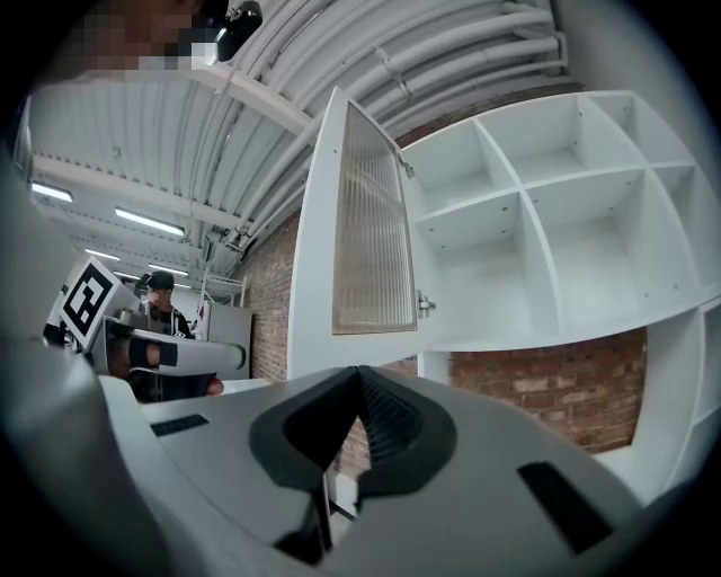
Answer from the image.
**Point to a hinge. It may not be in the frame, in which case answer 'n/a'.**
[425, 302]

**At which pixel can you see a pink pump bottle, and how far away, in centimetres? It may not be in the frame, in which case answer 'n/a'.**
n/a

**Which one is deeper in the image, the spot at [266, 354] or the spot at [377, 326]?**
the spot at [266, 354]

